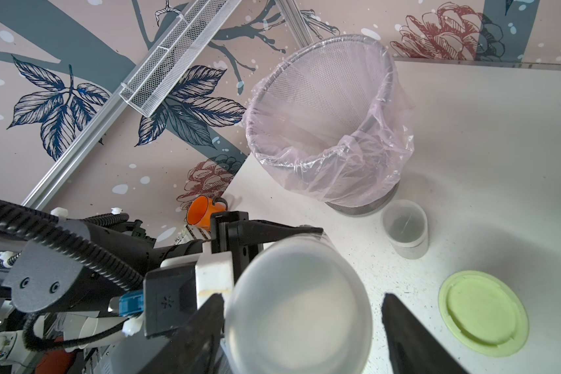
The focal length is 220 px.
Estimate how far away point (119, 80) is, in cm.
54.2
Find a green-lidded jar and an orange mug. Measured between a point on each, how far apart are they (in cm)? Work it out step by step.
Green-lidded jar: at (483, 313), depth ≈ 24.8 cm
Orange mug: at (201, 216), depth ≈ 66.5 cm
Difference in the image plane ≈ 50.7 cm
Depth difference = 66.5 - 24.8 = 41.7 cm
Straight-line distance = √(difference in the image plane² + depth difference²) = √(50.7² + 41.7²) = 65.6 cm
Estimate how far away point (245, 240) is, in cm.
19.8
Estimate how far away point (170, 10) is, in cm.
56.2
